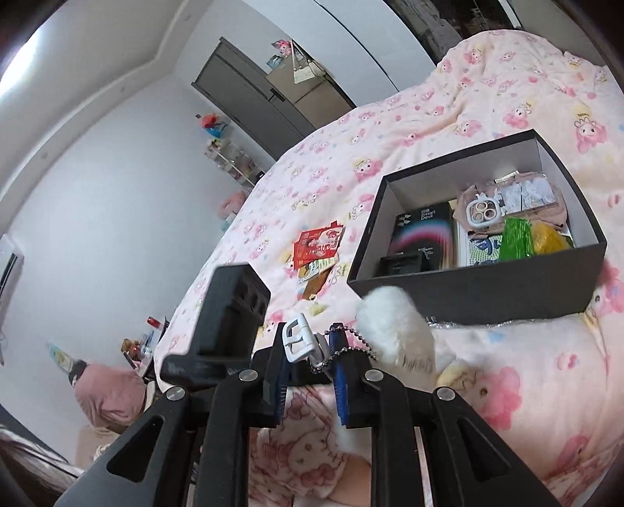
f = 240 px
Input: Say the depth of the red snack packet @ (318, 248).
A) 0.324 meters
B) 0.572 meters
Output: B
Input: Please give distance of pixel (131, 356) from pixel (483, 331).
A) 8.077 meters
B) 2.233 meters
C) 5.262 meters
D) 3.427 meters
Output: B
Input: Given 0.4 meters, is the black shoebox @ (507, 288) nearer the camera than that?
A) No
B) Yes
Output: B
Input: Identify whichever of the white fluffy plush charm @ (394, 325) and the pink phone case @ (503, 202) lies farther from the camera.
A) the white fluffy plush charm
B) the pink phone case
Output: B
